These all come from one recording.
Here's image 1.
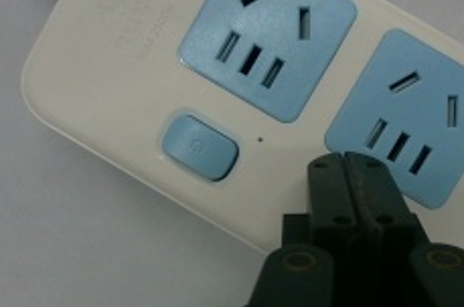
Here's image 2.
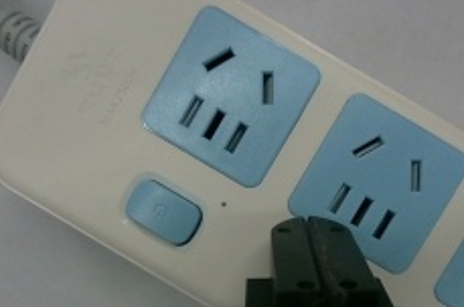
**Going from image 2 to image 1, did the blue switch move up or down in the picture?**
up

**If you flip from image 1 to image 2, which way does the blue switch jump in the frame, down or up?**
down

